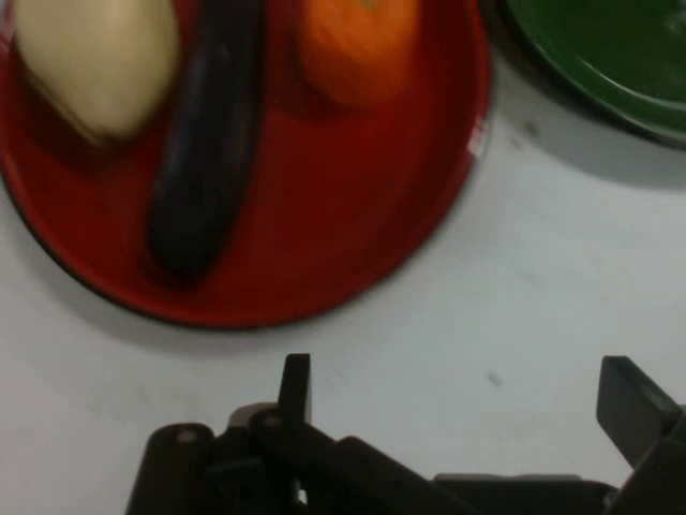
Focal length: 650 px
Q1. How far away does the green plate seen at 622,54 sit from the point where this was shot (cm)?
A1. 32.7 centimetres.

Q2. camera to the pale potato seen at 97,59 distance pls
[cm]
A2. 28.9 centimetres.

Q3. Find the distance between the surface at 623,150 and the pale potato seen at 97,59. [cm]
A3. 25.2 centimetres.

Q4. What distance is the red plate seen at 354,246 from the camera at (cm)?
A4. 31.9 centimetres.

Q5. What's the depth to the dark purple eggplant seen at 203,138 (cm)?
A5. 29.9 centimetres.

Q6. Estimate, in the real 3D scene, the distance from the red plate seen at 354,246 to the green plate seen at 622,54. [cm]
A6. 16.5 centimetres.

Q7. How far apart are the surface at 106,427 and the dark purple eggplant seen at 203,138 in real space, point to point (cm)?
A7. 14.8 centimetres.

